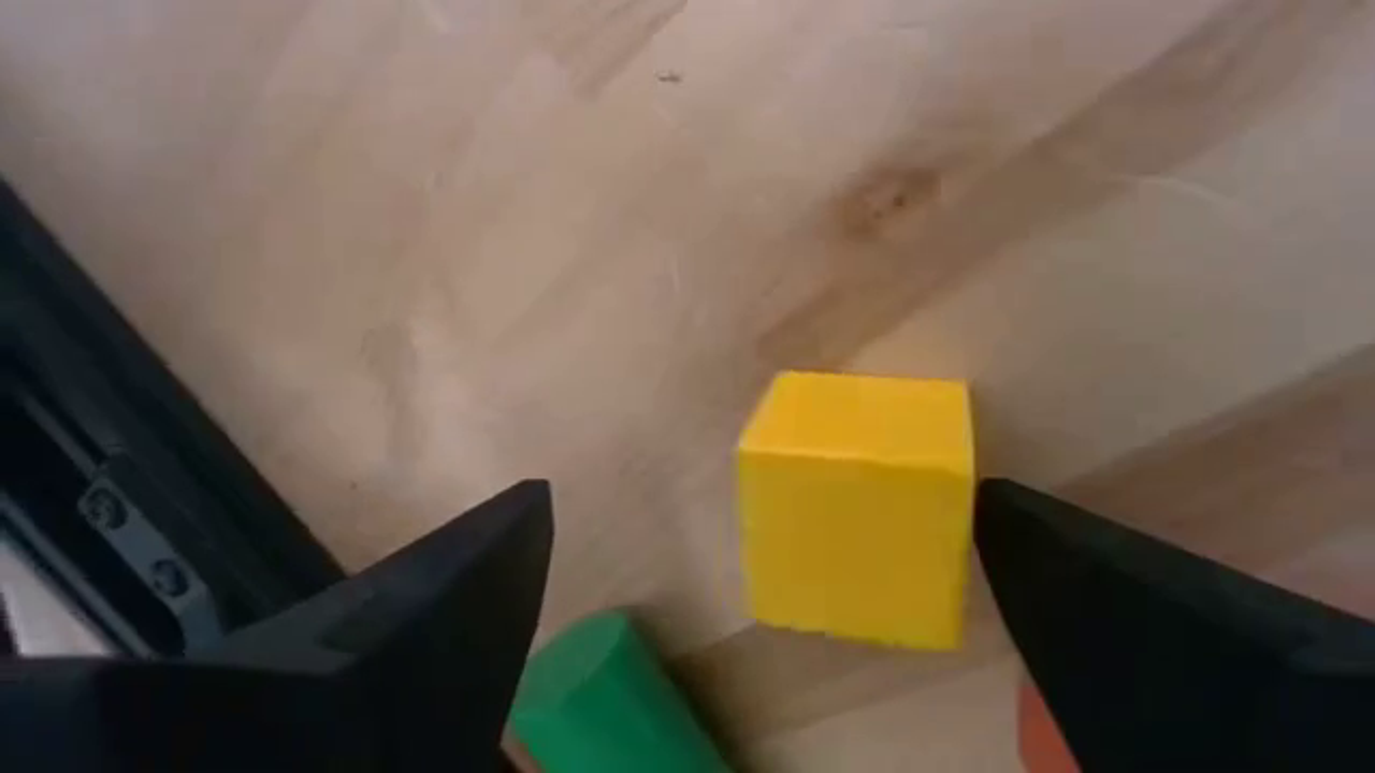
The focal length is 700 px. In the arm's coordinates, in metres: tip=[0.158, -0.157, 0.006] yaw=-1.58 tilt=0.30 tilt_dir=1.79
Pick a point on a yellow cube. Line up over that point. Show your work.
Yellow cube: at (854, 505)
Where the gripper would land: (757, 514)
Gap right in the picture ≈ 0.015 m
Gap up in the picture ≈ 0.013 m
Picture right, in the arm's axes = (cos(yaw), sin(yaw)) = (cos(-1.58), sin(-1.58)) = (-0.009, -1.000)
Picture up, in the arm's axes = (-sin(yaw), cos(yaw)) = (1.000, -0.009)
Move = gap right × picture right + gap up × picture up = 0.015 × (-0.009, -1.000) + 0.013 × (1.000, -0.009) = (0.013, -0.015) m
Goal = tip + move = (0.158, -0.157) + (0.013, -0.015) = (0.171, -0.172) m
Length of the move = √(0.013² + (-0.015)²) = 0.01985 m
Already lined up (within 0.02 m)? 0.01985 < 0.02, so yes
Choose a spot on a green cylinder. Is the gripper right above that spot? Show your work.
Green cylinder: at (613, 692)
Where the gripper would land: (757, 514)
Gap right in the picture ≈ -0.025 m
Gap up in the picture ≈ -0.040 m
Picture right, in the arm's axes = (cos(yaw), sin(yaw)) = (cos(-1.58), sin(-1.58)) = (-0.009, -1.000)
Picture up, in the arm's axes = (-sin(yaw), cos(yaw)) = (1.000, -0.009)
Move = gap right × picture right + gap up × picture up = -0.025 × (-0.009, -1.000) + (-0.040) × (1.000, -0.009) = (-0.040, 0.025) m
Goal = tip + move = (0.158, -0.157) + (-0.040, 0.025) = (0.118, -0.132) m
Length of the move = √((-0.040)² + 0.025²) = 0.047 m
Lined up (within 0.02 m)? 0.047 ≥ 0.02, so no
